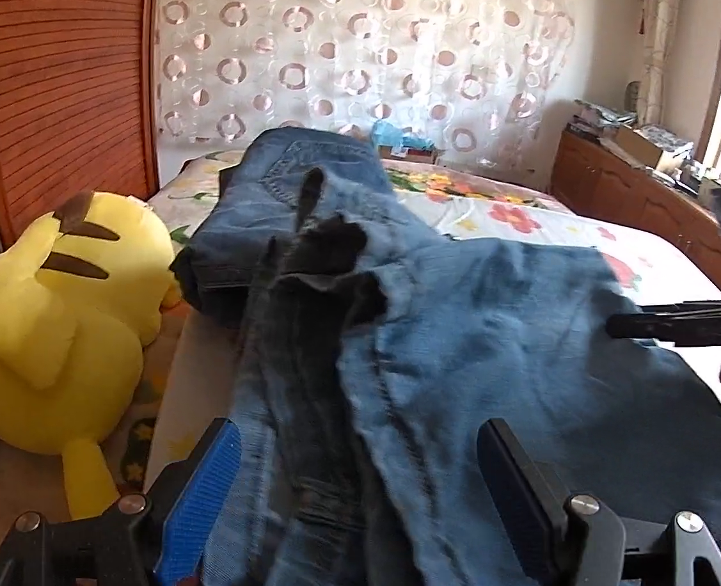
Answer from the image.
i need the depth for the surface at (671, 286)
Use m.
about 0.40 m
i need the depth for the surface at (102, 458)
Use m.
about 0.33 m
i need the depth for the surface at (512, 123)
Use m.
about 1.97 m
i need the depth for the surface at (636, 55)
Use m.
about 1.61 m
i need the depth for the surface at (376, 337)
Use m.
about 0.15 m
